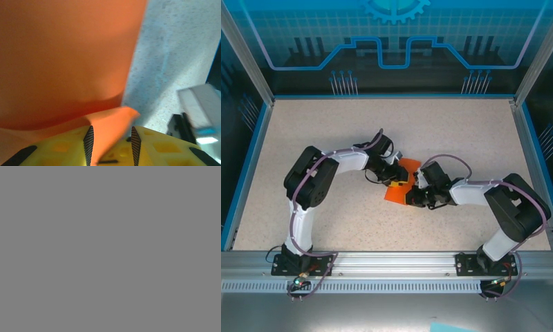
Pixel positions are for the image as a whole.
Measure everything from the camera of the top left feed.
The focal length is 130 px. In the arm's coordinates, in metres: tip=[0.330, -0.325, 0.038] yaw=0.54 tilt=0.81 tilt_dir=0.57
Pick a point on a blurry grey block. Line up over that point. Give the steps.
Blurry grey block: pixel (200, 104)
Going straight down, the gripper lands at: (93, 118)
Gap right in the image ≈ 0.041 m
Gap up in the image ≈ 0.021 m
Image right, in the arm's axes = (cos(yaw), sin(yaw)) = (cos(0.54), sin(0.54)) = (0.858, 0.514)
Image up, in the arm's axes = (-sin(yaw), cos(yaw)) = (-0.514, 0.858)
Move = gap right × image right + gap up × image up = 0.041 × (0.858, 0.514) + 0.021 × (-0.514, 0.858) = (0.024, 0.039) m
Target = tip + move = (0.330, -0.325) + (0.024, 0.039) = (0.354, -0.286) m
Length of the move = √(0.024² + 0.039²) = 0.046 m
Lined up before moving (within 0.02 m)? 0.046 ≥ 0.02, so no
